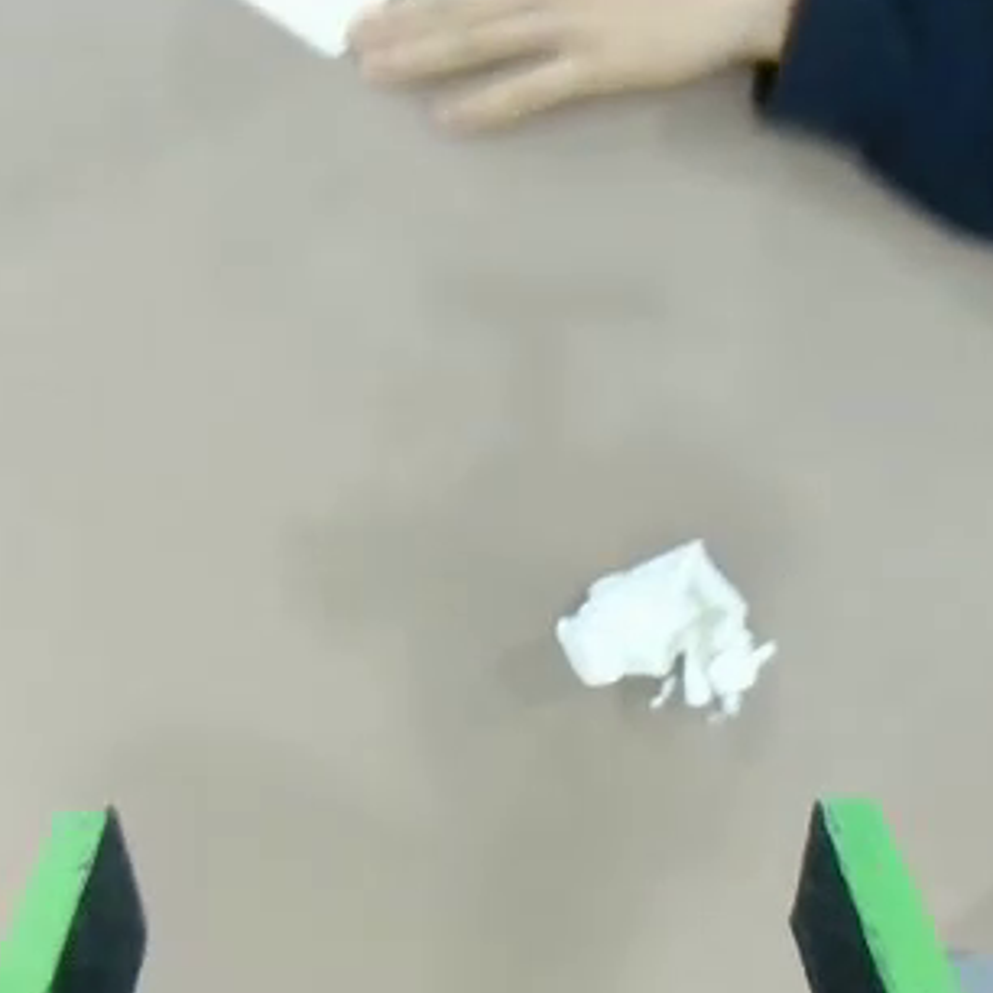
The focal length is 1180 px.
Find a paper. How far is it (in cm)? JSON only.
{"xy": [660, 621], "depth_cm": 43.6}
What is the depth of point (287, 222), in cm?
42.6
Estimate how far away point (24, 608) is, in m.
0.43
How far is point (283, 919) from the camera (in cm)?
44.8
